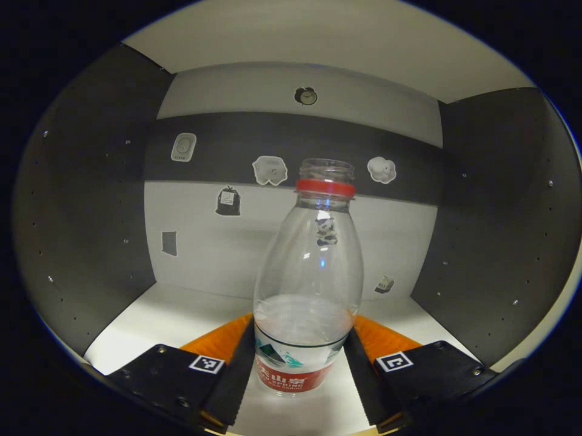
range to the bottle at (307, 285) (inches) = 3.3
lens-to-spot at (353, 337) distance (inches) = 3.6
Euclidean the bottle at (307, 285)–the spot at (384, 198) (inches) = 8.9
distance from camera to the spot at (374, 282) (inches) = 11.6
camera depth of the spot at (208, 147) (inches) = 9.2
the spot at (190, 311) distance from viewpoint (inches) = 9.1
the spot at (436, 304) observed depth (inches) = 8.8
